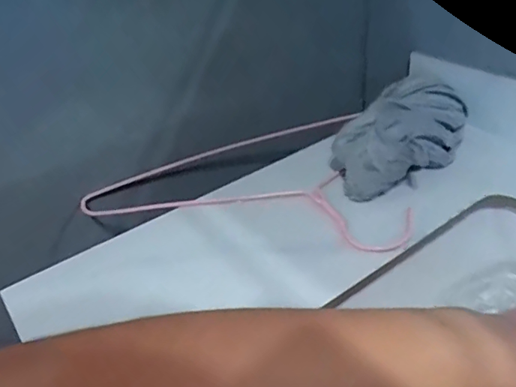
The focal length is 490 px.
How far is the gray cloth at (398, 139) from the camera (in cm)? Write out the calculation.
Edge pixels: (329, 164), (465, 105)
Real size ≈ 14.4 cm
Size in pixels = √((465 − 329)² + (164 − 105)²) = 148 px
Distance from the camera = focal length × real size / size in pixels = 490 × 14.4 / 148 = 47.7 cm
